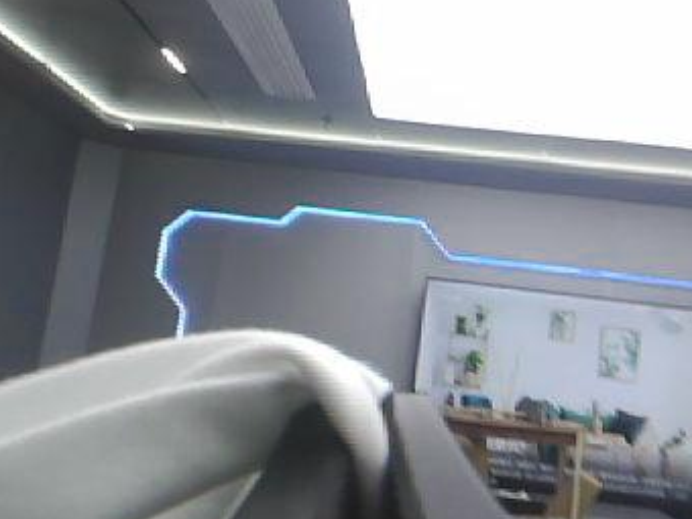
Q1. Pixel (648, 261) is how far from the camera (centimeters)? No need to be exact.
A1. I'd say 555 cm.

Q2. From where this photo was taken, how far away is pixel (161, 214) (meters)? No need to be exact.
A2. Its depth is about 6.23 m.

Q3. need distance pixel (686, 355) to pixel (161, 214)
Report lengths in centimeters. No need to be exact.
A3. approx 316 cm

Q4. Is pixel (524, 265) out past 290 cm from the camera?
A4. yes

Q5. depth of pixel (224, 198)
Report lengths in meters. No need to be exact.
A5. 6.18 m, roughly.

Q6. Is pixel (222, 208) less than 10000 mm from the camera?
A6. yes

